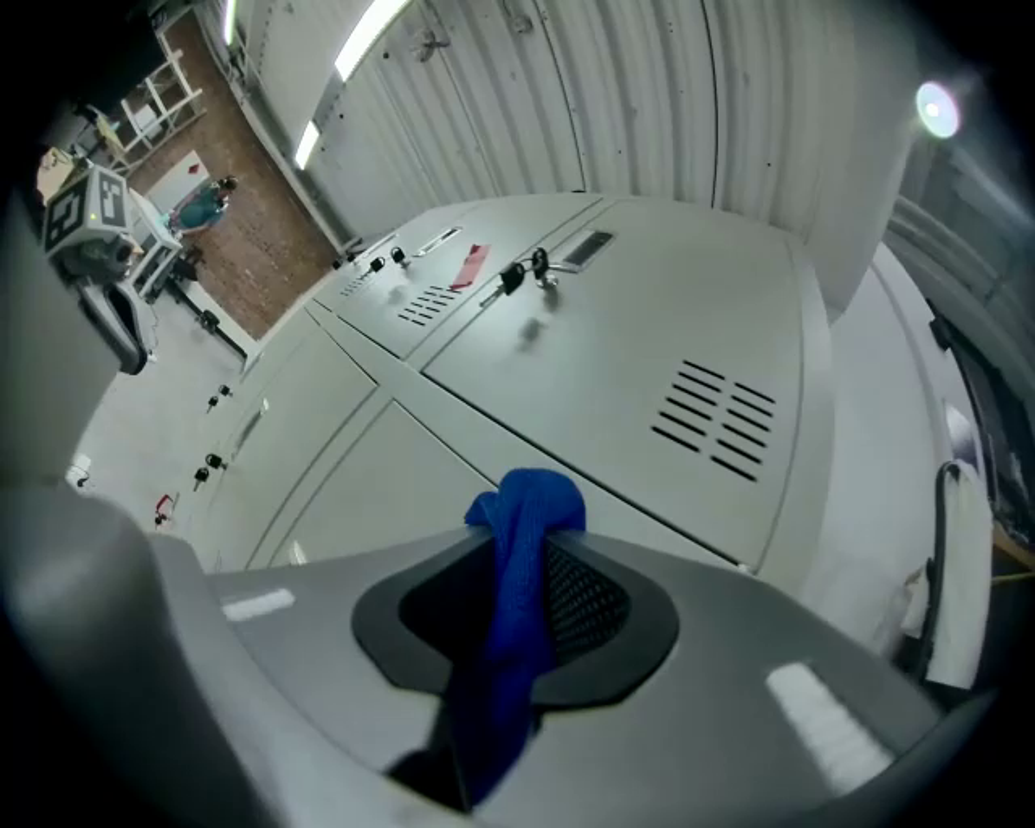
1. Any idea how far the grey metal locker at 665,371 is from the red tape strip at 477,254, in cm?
26.9cm.
